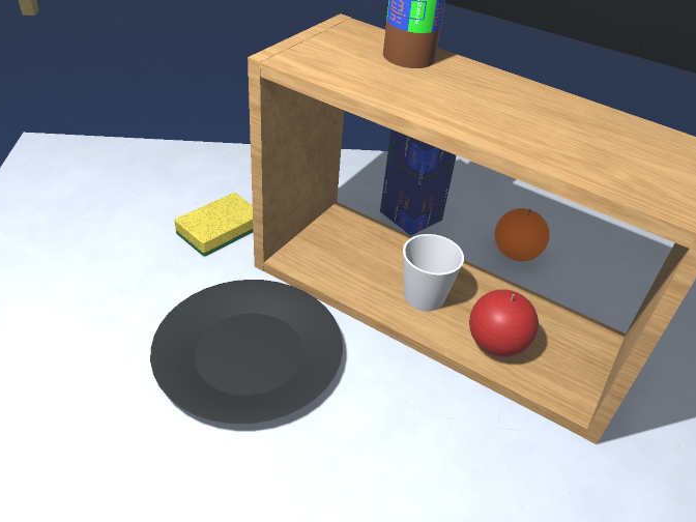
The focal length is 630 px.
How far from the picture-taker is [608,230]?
100.3 cm

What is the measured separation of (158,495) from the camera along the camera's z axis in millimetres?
626

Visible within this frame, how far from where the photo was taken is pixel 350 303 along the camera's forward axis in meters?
0.81

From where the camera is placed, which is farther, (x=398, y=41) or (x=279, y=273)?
(x=279, y=273)

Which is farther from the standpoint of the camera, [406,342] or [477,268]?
[477,268]

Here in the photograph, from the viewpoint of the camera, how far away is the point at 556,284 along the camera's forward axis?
0.90m

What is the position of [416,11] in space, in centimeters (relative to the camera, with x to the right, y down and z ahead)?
(7.2, -25.9, 65.4)

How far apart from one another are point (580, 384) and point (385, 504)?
0.921 feet

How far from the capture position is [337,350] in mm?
754

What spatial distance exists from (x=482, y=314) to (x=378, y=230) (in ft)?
0.83

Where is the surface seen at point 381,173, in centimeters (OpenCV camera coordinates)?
(5.8, -14.9, 107.4)

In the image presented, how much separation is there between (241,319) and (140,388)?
0.474 ft

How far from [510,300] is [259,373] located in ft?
0.99

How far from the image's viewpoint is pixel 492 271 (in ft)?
2.97

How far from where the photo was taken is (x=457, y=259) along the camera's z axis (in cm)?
79.8

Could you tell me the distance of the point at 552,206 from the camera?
1041mm

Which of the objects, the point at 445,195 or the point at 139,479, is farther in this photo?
the point at 445,195
